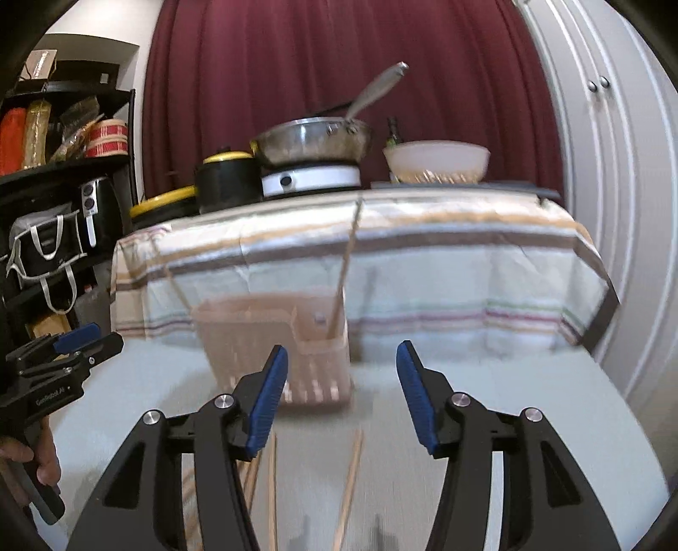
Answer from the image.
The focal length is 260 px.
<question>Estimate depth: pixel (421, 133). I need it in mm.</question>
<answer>Relative to the camera, pixel (421, 133) sits at a depth of 779 mm.</answer>
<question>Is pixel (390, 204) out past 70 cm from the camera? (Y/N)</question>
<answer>N</answer>
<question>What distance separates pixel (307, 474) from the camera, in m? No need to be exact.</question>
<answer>Pixel (307, 474) appears at a camera distance of 0.22 m.</answer>
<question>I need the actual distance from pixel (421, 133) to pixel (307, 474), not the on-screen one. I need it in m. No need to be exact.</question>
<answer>As the crow flies, pixel (421, 133) to pixel (307, 474) is 0.98 m.</answer>
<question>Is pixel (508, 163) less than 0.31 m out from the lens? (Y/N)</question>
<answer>N</answer>
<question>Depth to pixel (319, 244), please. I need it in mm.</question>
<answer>Seen from the camera, pixel (319, 244) lies at a depth of 434 mm.</answer>
